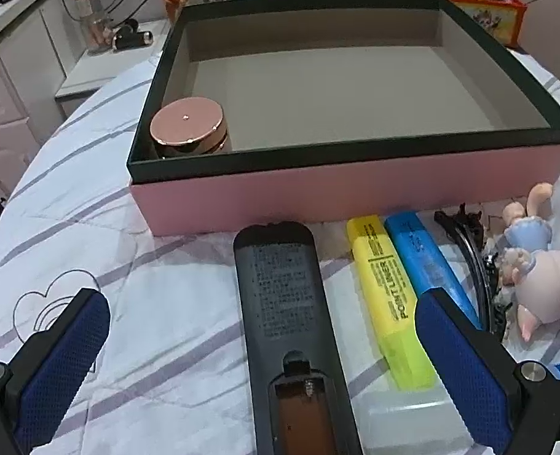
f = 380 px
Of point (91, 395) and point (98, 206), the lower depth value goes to point (91, 395).
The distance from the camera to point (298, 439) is 14.2 centimetres.
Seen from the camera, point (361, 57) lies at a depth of 33.6 centimetres.
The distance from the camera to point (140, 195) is 19.8 centimetres.
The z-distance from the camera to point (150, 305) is 19.4 centimetres.
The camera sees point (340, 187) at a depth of 20.4 centimetres.
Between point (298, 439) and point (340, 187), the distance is 13.0 centimetres.
